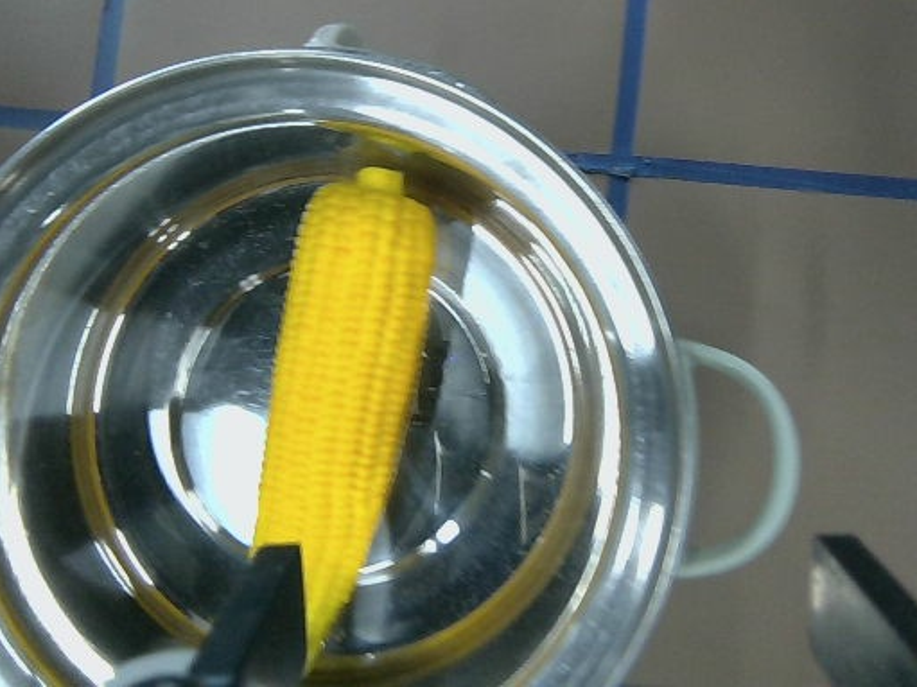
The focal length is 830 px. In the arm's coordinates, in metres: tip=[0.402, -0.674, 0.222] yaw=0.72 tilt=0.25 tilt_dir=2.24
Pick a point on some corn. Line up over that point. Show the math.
Corn: at (352, 332)
Where the gripper would land: (520, 467)
Error right in the image ≈ -0.056 m
Error up in the image ≈ 0.051 m
Image right, in the arm's axes = (cos(yaw), sin(yaw)) = (cos(0.72), sin(0.72)) = (0.752, 0.659)
Image up, in the arm's axes = (-sin(yaw), cos(yaw)) = (-0.659, 0.752)
Move = error right × image right + error up × image up = -0.056 × (0.752, 0.659) + 0.051 × (-0.659, 0.752) = (-0.076, 0.001) m
Goal = tip + move = (0.402, -0.674) + (-0.076, 0.001) = (0.326, -0.673) m
Distance to move = √((-0.076)² + 0.001²) = 0.076 m
Lined up already (within 0.02 m)? 0.076 ≥ 0.02, so no
